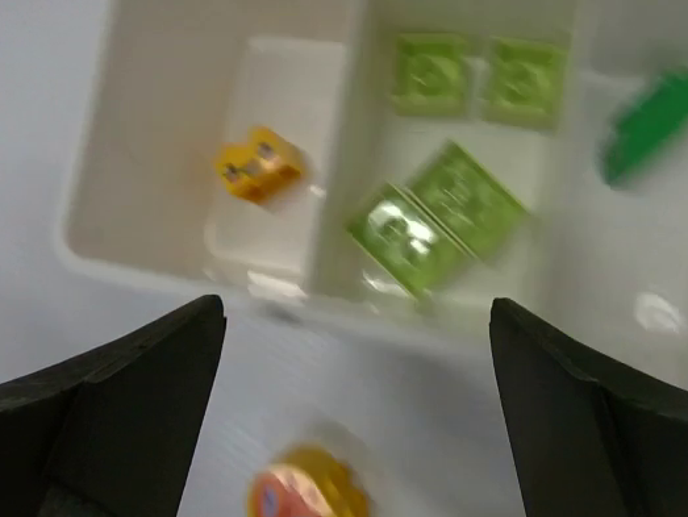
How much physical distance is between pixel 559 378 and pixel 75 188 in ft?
0.536

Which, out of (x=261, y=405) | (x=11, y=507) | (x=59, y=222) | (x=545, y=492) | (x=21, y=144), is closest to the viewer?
(x=11, y=507)

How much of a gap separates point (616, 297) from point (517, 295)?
0.045m

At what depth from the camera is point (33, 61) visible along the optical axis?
30.7 cm

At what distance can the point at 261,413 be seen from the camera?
0.266 meters

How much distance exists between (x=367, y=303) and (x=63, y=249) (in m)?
0.129

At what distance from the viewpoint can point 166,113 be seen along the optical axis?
0.681ft

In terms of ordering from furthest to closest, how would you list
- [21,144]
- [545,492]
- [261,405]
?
[21,144]
[261,405]
[545,492]

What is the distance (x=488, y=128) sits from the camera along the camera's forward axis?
0.796ft

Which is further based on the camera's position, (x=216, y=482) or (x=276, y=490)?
(x=216, y=482)

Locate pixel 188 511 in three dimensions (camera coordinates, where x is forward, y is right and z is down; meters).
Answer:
(0.272, -0.079, 0.130)

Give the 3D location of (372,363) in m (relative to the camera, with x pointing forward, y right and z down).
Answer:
(0.255, 0.014, 0.051)

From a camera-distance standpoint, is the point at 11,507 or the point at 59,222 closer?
the point at 11,507

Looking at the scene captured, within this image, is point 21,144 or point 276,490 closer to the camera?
point 276,490

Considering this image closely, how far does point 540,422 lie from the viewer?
10.3cm

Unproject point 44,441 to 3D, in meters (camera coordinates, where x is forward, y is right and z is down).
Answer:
(0.074, -0.041, 0.025)

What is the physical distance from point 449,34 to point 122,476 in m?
0.200

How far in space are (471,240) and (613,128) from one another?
0.087 m

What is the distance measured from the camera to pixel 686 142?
225mm

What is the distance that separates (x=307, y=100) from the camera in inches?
10.42

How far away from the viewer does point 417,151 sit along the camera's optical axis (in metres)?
0.249

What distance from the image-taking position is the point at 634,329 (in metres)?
0.227

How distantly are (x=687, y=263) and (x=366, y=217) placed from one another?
14.7cm
